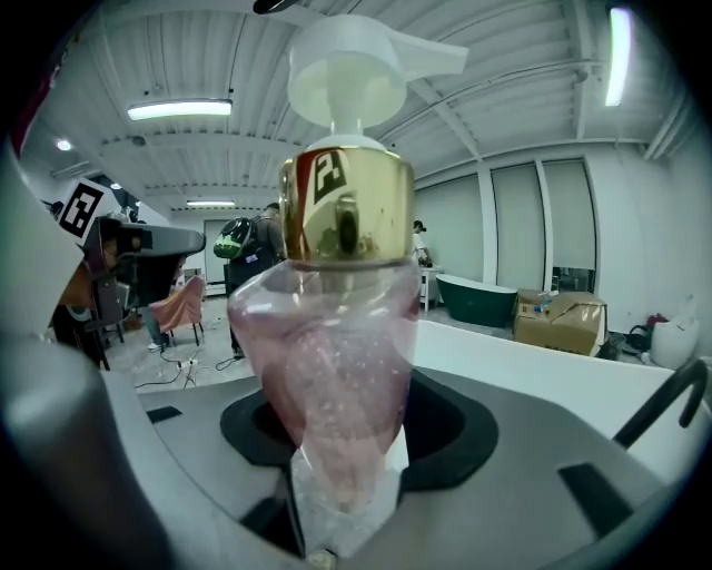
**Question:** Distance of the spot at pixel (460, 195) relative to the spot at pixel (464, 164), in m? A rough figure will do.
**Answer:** Around 0.66 metres, point to point.

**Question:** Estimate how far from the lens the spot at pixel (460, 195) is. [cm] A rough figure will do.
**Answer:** The camera is 297 centimetres from the spot at pixel (460, 195).

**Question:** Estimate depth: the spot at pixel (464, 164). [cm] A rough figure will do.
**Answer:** 267 centimetres from the camera.

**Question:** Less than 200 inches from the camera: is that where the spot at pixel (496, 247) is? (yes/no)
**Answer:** Yes

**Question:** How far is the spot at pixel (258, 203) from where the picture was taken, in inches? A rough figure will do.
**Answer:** Roughly 184 inches from the viewpoint.

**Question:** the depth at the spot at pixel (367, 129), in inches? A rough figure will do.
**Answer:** The depth is 84 inches.

